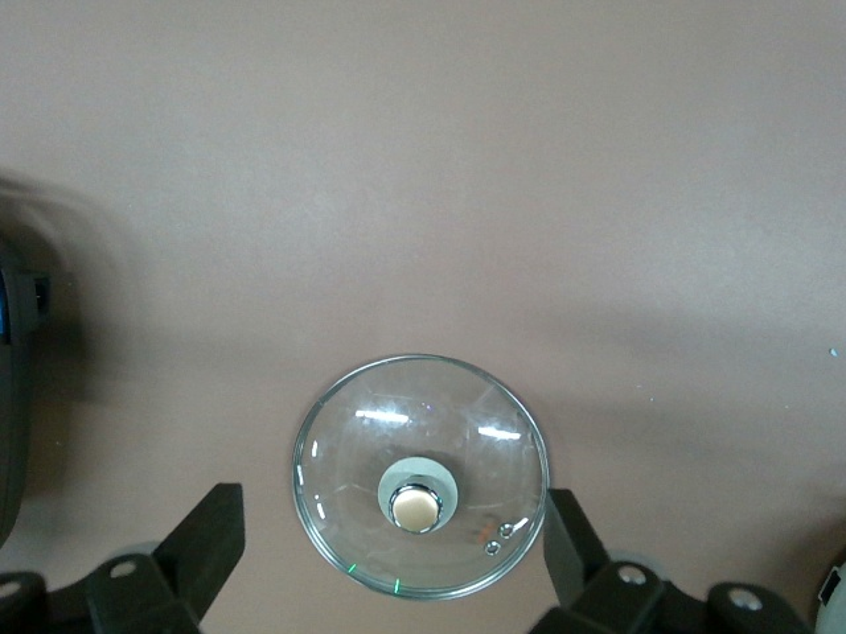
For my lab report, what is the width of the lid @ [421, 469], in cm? 23.9 cm.
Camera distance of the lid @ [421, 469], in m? 0.446 m.
